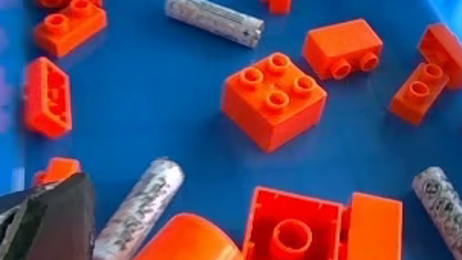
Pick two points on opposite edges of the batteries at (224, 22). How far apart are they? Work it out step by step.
Actual size ~ 4.7 cm
Endpoints: (166, 1), (261, 36)
Size in pixels = sqrt((261 - 166)**2 + (36 - 1)**2) = 101 px
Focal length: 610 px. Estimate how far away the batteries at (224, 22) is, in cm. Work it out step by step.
Distance = focal length * actual size / size in pixels = 610 * 4.7 / 101 = 28.4 cm
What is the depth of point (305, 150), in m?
0.248
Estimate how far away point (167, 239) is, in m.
0.182
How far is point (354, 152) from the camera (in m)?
0.249
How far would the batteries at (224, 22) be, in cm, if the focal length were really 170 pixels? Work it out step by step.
Distance = focal length * actual size / size in pixels = 170 * 4.7 / 101 = 7.9 cm
